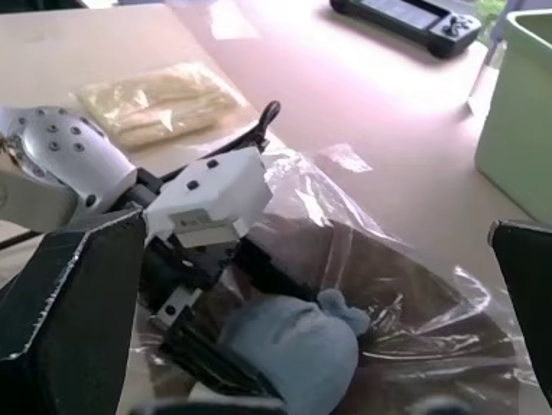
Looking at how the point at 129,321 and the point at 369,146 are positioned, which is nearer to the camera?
the point at 129,321

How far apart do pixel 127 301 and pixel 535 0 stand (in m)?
0.526

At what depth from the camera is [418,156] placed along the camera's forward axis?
0.516 metres

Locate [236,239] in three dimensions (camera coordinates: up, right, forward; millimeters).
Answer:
(-14, -17, 255)

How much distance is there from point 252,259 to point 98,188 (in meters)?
0.091

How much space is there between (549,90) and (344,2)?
38.9cm

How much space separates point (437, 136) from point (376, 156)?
0.278 feet

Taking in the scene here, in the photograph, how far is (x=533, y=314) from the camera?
0.287 feet

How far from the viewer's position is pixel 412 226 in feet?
1.398

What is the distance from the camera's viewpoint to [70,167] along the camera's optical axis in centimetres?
27.4

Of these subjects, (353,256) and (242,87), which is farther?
(242,87)

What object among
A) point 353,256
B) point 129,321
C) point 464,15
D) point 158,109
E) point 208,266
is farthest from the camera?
point 464,15

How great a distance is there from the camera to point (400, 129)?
0.551m

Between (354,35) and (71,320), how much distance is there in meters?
0.706

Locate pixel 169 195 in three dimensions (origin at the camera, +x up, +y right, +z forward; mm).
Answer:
(5, -47, 256)

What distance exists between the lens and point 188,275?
26.1 centimetres

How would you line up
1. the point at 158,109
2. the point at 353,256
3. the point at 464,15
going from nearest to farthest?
the point at 353,256, the point at 158,109, the point at 464,15

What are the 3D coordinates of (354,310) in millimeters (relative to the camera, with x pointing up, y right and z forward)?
(-58, 45, 323)

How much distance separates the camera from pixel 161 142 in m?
0.480

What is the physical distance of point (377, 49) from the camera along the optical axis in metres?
0.697

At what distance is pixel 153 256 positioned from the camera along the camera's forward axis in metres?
0.257

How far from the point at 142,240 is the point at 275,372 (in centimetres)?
18.7
